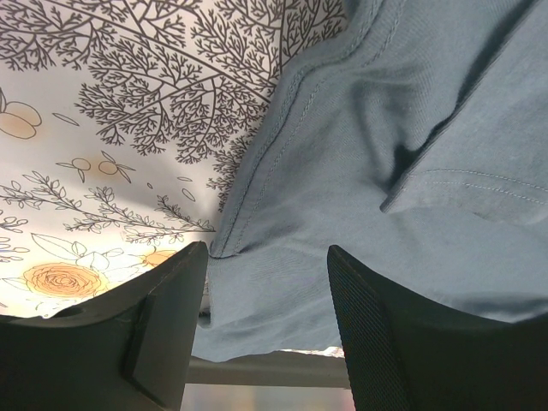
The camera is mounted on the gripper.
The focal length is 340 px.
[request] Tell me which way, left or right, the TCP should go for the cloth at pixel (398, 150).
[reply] right
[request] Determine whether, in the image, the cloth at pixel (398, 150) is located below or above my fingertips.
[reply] above
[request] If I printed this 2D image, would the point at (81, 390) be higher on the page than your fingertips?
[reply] no
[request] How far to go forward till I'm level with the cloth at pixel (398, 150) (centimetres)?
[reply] 1.3 centimetres
